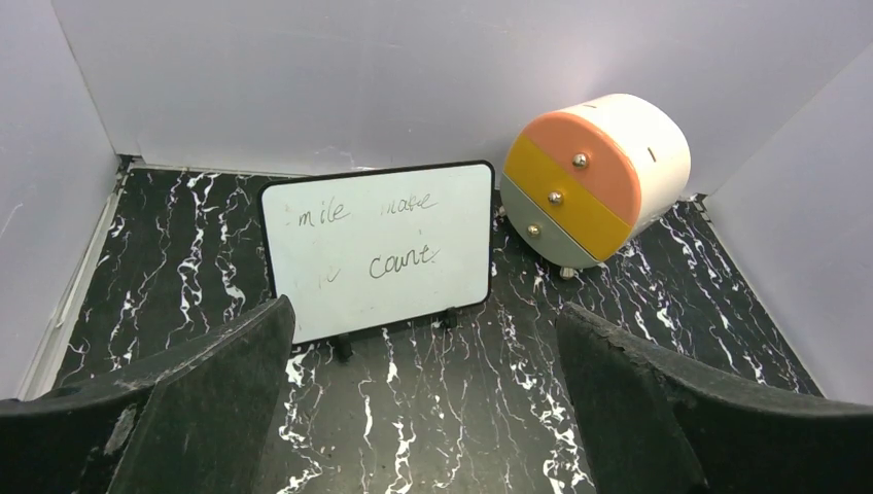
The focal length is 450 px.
Q: How much length does the whiteboard have? No need to be exact. Don't use digits.
A: twenty-nine centimetres
